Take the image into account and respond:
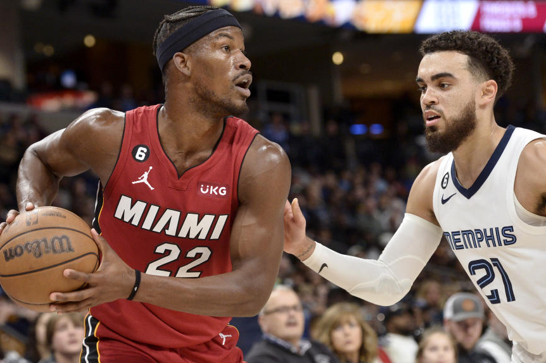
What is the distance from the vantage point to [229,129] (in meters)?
3.27

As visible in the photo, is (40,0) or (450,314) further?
(40,0)

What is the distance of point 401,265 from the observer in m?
3.60

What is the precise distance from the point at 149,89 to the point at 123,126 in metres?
16.3

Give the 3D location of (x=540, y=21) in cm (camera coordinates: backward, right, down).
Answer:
(-2087, 772, -461)

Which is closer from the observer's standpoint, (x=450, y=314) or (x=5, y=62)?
(x=450, y=314)

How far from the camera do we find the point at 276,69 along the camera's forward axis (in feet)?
75.7

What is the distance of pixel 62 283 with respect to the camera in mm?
2463

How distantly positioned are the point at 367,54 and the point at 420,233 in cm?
2082

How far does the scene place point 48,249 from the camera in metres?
2.53

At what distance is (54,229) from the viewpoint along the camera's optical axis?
8.55 feet

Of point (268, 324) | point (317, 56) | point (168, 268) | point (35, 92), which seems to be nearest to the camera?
point (168, 268)

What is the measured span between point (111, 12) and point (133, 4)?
0.63 metres

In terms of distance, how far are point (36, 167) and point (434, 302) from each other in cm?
777

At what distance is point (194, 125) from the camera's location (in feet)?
10.4

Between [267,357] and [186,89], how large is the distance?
2.77 metres

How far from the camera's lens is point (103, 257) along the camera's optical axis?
2.47 m

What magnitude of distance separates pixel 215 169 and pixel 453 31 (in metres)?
1.34

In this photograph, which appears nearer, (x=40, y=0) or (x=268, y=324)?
(x=268, y=324)

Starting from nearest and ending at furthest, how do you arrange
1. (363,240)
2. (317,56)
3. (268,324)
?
(268,324), (363,240), (317,56)

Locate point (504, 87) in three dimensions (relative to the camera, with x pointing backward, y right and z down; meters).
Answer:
(-3.44, 1.10, -0.45)

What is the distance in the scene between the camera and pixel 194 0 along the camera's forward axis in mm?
15730

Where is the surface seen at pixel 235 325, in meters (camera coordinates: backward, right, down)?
(-6.91, -0.35, 1.38)
